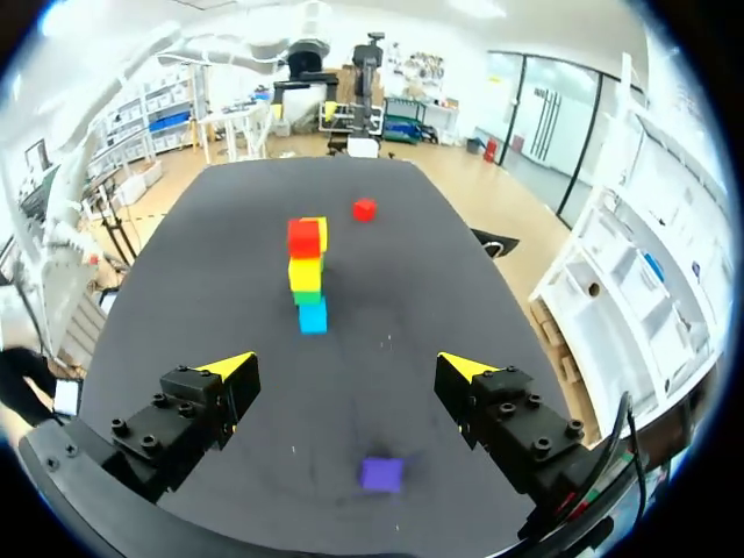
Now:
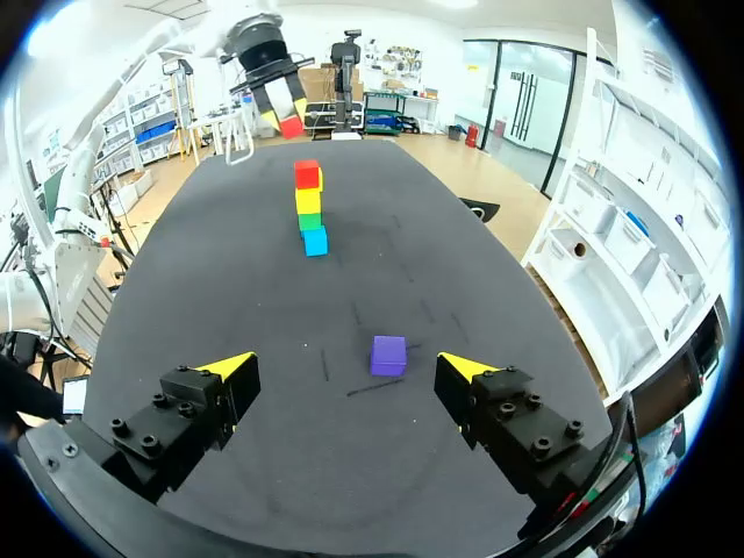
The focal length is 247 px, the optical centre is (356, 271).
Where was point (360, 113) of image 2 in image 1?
[379, 119]
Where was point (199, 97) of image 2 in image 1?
[215, 89]
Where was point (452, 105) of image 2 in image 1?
[473, 117]
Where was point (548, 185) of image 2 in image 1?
[564, 208]
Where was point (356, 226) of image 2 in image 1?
[363, 291]
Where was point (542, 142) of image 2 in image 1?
[561, 162]
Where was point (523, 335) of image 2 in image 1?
hidden
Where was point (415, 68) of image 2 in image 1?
[437, 75]
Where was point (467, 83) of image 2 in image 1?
[490, 95]
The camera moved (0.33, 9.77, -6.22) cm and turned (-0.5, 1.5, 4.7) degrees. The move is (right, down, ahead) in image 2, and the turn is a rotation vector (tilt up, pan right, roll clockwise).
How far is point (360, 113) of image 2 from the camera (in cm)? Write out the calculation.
In image 1: (379, 119)
Lens distortion: too large to triangulate
Estimated depth ~ 304.4 cm
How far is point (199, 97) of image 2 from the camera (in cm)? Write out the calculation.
In image 1: (215, 89)
Lens distortion: too large to triangulate
Estimated depth ~ 277.6 cm
